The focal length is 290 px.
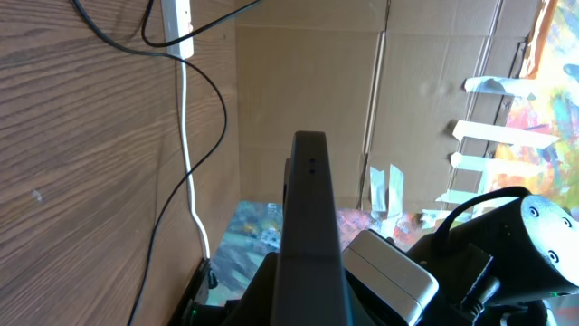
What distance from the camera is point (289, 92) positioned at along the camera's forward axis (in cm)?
95.0

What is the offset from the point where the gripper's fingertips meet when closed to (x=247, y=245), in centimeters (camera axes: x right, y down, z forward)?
(-17.6, 30.5, 111.7)

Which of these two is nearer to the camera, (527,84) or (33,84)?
(33,84)

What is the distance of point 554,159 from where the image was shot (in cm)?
96.7

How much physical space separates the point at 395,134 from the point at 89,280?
2.946 ft

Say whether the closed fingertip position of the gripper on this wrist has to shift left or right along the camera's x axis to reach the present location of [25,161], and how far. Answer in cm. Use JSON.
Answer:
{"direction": "left", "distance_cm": 22.2}

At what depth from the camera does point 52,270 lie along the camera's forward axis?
278 mm

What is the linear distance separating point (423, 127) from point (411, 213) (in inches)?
12.89

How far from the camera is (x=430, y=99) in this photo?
92.7 centimetres

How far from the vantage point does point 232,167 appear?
0.94 meters

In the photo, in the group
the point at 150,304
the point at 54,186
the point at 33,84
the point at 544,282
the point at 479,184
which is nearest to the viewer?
the point at 544,282

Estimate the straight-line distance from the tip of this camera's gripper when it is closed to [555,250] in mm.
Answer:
170

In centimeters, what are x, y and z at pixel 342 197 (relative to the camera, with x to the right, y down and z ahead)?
(19.0, 12.5, 107.8)

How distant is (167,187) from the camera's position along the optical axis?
1.652ft

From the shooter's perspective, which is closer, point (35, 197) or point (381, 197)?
point (35, 197)

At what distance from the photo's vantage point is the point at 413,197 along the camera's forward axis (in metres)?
1.06

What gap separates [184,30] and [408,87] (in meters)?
0.70

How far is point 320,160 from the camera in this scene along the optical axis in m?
0.10

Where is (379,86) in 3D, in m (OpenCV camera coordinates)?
(0.280, -0.243, 0.925)

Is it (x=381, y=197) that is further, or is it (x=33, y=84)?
(x=381, y=197)

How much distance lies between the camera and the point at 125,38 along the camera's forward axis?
0.37m

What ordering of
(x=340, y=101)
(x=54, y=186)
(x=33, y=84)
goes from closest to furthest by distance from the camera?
1. (x=33, y=84)
2. (x=54, y=186)
3. (x=340, y=101)

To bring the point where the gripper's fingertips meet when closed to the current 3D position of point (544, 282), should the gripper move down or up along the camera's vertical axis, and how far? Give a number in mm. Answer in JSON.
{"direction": "down", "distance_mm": 34}

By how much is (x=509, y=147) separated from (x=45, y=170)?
117.9 cm

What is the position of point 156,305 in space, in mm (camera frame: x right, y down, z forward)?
(-222, 234, 482)

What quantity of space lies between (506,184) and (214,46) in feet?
3.42

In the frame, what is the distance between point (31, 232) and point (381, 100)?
897 millimetres
